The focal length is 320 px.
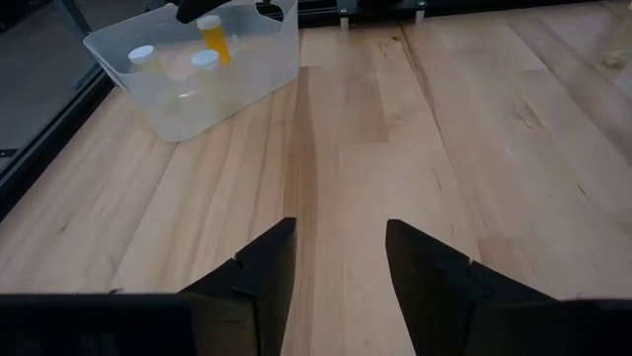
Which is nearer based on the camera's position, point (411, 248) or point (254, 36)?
point (411, 248)

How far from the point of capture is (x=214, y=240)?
9.38 inches

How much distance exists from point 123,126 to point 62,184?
88 mm

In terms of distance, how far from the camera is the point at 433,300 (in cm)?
7.4

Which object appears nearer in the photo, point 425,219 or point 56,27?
point 425,219

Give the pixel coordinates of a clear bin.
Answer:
(188,109)

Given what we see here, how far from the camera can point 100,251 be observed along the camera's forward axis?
0.242 meters

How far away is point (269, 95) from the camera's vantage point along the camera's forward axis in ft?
1.193

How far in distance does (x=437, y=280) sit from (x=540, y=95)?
1.089 feet

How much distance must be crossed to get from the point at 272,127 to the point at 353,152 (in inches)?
3.57

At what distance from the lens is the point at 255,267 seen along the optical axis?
7.1 cm

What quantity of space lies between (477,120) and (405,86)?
8.7 cm

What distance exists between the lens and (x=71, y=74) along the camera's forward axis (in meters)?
2.359

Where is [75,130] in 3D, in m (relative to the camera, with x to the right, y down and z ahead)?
(-0.273, -0.057, 0.355)

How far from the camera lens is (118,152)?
0.321 m

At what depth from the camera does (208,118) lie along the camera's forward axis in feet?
1.072

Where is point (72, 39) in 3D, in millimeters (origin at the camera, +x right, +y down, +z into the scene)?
(-2202, -1271, 2834)

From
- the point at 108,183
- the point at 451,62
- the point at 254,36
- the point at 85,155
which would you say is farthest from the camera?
the point at 254,36
